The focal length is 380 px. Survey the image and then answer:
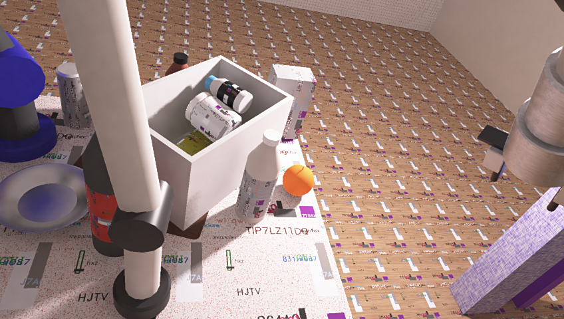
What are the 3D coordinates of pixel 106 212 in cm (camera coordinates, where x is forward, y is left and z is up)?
(53.7, 25.0, -7.5)

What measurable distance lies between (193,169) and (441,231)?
1.826 metres

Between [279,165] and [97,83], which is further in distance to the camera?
[279,165]

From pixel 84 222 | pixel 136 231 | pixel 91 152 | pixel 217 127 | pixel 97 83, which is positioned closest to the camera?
pixel 97 83

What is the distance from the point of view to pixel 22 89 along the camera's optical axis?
2.074ft

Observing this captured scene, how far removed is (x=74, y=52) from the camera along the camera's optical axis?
0.969ft

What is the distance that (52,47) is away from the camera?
245.2cm

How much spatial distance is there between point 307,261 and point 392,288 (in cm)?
117.3

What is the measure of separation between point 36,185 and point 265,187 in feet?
1.332

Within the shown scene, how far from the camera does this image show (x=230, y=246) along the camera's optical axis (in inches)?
26.84

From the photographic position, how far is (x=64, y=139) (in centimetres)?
77.5

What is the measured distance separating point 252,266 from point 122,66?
1.473 feet

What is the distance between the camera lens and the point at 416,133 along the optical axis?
277.0 cm

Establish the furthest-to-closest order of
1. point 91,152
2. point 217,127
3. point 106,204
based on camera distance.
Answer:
point 217,127, point 106,204, point 91,152

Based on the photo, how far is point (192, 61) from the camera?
2.755m

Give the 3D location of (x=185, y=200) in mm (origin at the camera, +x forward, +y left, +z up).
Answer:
(628, 160, -68)

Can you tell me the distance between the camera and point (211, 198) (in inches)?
27.77

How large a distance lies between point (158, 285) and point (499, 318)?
1.750 metres

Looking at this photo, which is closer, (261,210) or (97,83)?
(97,83)

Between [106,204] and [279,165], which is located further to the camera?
[279,165]

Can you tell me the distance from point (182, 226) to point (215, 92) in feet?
0.915

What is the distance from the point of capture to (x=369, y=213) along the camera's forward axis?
2.028 m

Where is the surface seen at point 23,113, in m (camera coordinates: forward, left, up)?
(0.674, 0.461, 0.082)
